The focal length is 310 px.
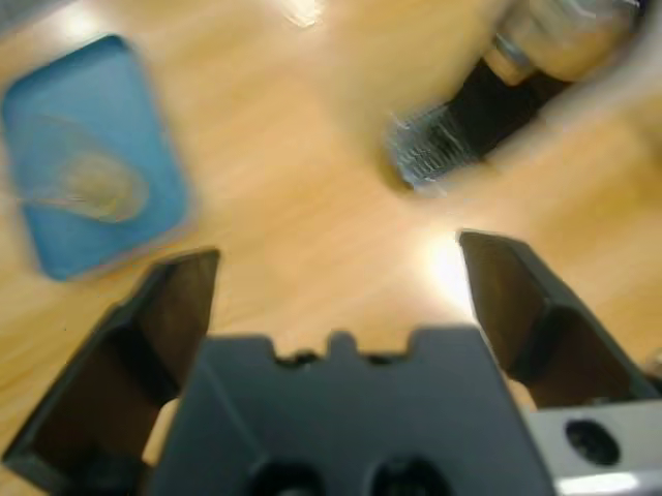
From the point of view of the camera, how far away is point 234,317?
310mm

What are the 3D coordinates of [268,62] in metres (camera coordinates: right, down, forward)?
(-0.074, -0.220, 0.327)

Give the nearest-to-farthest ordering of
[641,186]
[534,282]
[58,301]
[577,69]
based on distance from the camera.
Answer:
[534,282] → [577,69] → [58,301] → [641,186]

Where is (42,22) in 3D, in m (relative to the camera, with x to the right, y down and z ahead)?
(-0.334, -0.279, 0.324)

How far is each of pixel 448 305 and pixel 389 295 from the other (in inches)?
2.43

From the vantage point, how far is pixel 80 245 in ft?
1.012

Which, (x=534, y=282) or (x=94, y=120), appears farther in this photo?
(x=94, y=120)

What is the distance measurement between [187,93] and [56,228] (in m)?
0.194

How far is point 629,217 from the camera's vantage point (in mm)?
326

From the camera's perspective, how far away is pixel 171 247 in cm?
31.2

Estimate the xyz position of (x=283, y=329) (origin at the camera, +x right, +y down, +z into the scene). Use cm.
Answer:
(-5.5, 6.2, 31.1)

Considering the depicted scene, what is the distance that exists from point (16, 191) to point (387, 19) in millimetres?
433

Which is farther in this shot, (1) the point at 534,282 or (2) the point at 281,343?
(2) the point at 281,343

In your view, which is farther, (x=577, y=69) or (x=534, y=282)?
(x=577, y=69)

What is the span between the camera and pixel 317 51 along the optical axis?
0.329 m

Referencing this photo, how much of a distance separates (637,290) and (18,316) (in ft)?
2.119

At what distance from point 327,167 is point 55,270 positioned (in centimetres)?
29.4

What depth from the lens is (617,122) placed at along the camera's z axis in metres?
0.332

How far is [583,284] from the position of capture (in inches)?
12.63

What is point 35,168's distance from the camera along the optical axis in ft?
1.023

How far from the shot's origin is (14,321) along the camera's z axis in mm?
303

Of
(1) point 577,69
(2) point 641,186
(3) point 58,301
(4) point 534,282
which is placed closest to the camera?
(4) point 534,282

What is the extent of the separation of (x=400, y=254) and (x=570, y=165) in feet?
0.684
